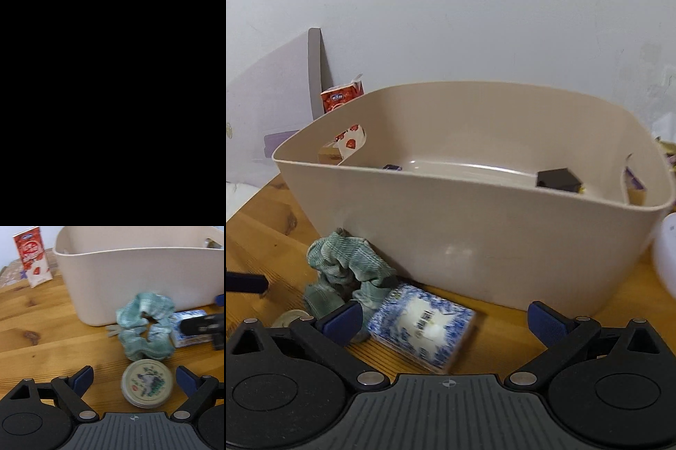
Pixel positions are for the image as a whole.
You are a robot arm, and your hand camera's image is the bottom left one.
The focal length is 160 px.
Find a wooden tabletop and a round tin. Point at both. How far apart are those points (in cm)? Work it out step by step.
Wooden tabletop: pixel (28, 340), depth ≈ 20.2 cm
Round tin: pixel (147, 383), depth ≈ 15.2 cm
Difference across the image ≈ 17.7 cm
Depth difference = 20.2 - 15.2 = 5.0 cm
Straight-line distance = sqrt(difference across the image^2 + depth difference^2) = sqrt(17.7^2 + 5.0^2) = 18.4 cm
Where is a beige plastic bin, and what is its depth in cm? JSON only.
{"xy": [152, 275], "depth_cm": 16.0}
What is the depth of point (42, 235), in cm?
39.1
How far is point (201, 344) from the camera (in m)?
0.207
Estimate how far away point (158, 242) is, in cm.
31.9
